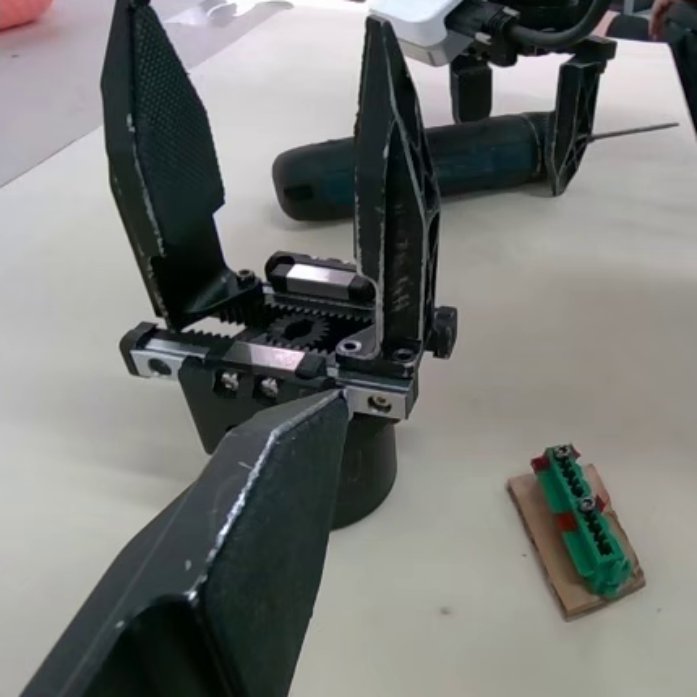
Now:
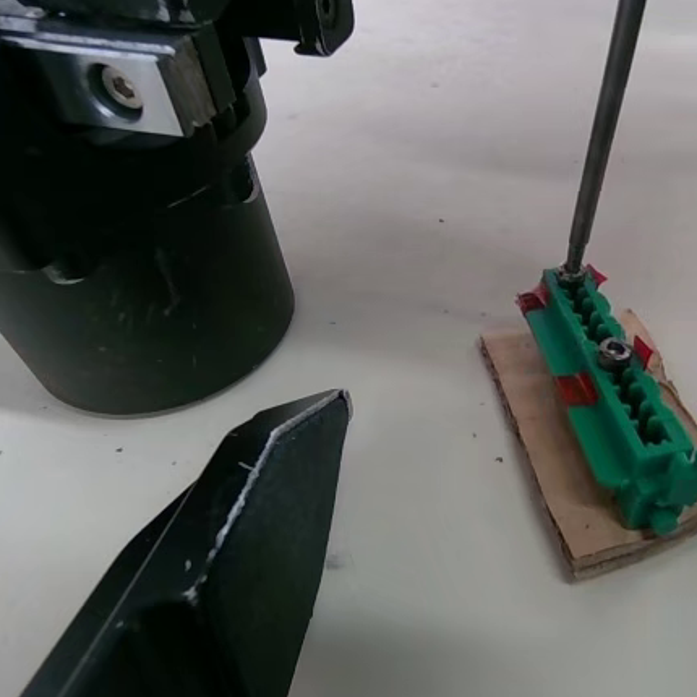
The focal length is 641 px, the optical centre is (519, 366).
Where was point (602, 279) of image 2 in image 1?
[578, 455]
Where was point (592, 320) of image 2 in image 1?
[573, 481]
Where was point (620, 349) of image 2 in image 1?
[589, 502]
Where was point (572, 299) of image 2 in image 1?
[563, 467]
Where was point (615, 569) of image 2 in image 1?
[587, 614]
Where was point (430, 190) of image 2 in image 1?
[465, 377]
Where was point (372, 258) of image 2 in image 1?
[435, 428]
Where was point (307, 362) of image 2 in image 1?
[408, 498]
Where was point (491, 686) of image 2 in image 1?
[530, 672]
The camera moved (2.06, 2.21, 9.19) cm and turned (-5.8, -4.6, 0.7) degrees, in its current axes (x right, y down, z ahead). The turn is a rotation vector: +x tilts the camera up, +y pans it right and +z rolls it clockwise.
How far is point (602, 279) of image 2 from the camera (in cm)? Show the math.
Same point in image 1: (578, 455)
Lens distortion: small
With the camera's turn undone = (578, 455) rotated by (5.8, 4.6, -0.7) degrees = (630, 389)
Shift in y = 389 - 279 = 110 px
Pixels from centre = 389 - 366 = 23 px
Depth = (focal length * move down - pixels from centre * move ahead) / shift = (641 * 2.21 - 23 * 9.19) / 110 = (1416.61 - 211.37) / 110 = 1205.24 / 110 = 11.0 cm
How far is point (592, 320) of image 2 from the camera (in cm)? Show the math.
Same point in image 1: (573, 481)
Lens distortion: small
With the camera's turn undone = (573, 481) rotated by (5.8, 4.6, -0.7) degrees = (625, 415)
Shift in y = 415 - 320 = 95 px
Pixels from centre = 415 - 366 = 49 px
Depth = (focal length * move down - pixels from centre * move ahead) / shift = (641 * 2.21 - 49 * 9.19) / 95 = (1416.61 - 450.31) / 95 = 966.3 / 95 = 10.2 cm
